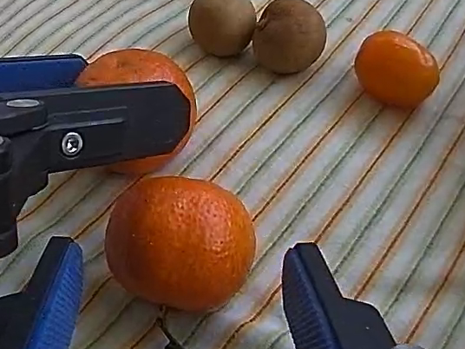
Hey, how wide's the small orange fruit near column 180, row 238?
3.6 centimetres
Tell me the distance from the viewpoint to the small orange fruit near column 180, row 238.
11.9 centimetres
